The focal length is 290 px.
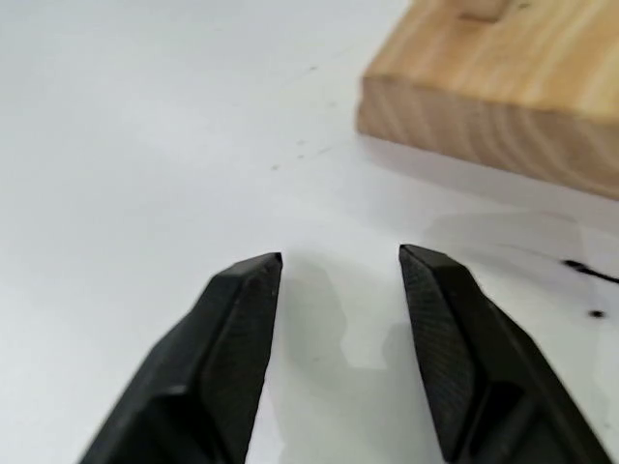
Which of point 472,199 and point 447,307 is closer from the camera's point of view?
point 447,307

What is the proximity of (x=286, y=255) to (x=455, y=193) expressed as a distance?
65mm

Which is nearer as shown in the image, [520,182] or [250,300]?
[250,300]

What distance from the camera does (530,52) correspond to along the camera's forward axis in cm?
8.7

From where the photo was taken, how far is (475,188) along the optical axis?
10.5 centimetres

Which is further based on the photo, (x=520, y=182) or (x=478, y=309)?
(x=520, y=182)

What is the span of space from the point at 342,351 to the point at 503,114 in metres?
0.085

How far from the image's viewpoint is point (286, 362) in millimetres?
92

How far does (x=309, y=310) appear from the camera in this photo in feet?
0.324

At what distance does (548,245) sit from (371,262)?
0.056 metres

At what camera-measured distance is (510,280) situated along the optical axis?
92 millimetres

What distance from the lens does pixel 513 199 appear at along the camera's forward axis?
101 millimetres

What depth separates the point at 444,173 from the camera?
4.34 inches

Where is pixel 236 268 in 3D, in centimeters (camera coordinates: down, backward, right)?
(0.6, -7.8, -2.4)

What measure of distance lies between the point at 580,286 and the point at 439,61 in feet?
0.271

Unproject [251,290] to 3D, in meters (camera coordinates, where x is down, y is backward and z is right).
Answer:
(0.011, -0.073, -0.018)

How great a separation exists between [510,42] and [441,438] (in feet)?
0.375

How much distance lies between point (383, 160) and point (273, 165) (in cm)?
4.7

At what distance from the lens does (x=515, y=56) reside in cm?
8.7

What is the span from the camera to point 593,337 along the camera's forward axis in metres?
0.083

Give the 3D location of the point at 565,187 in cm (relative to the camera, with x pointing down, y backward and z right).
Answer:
(-2.0, -9.9, 8.1)
